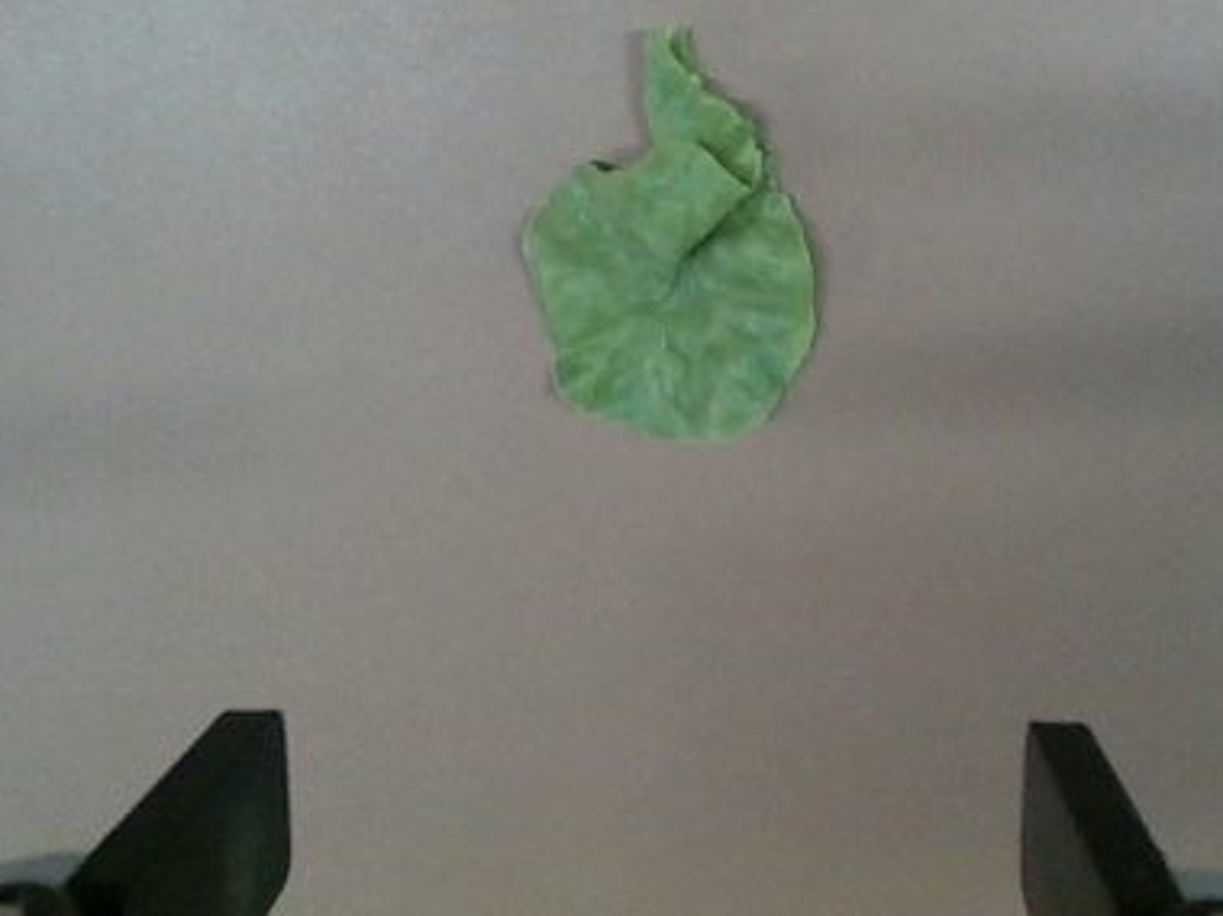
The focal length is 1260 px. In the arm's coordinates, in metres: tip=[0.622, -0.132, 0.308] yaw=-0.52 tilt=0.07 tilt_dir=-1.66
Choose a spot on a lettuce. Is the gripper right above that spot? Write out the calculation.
Lettuce: at (676, 278)
Where the gripper would land: (682, 348)
Gap right in the picture ≈ -0.002 m
Gap up in the picture ≈ 0.028 m
Picture right, in the arm's axes = (cos(yaw), sin(yaw)) = (cos(-0.52), sin(-0.52)) = (0.868, -0.497)
Picture up, in the arm's axes = (-sin(yaw), cos(yaw)) = (0.497, 0.868)
Move = gap right · picture right + gap up · picture up = -0.002 · (0.868, -0.497) + 0.028 · (0.497, 0.868) = (0.012, 0.025) m
Goal = tip + move = (0.622, -0.132) + (0.012, 0.025) = (0.634, -0.107) m
Length of the move = √(0.012² + 0.025²) = 0.028 m
Lined up (within 0.02 m)? 0.028 ≥ 0.02, so no
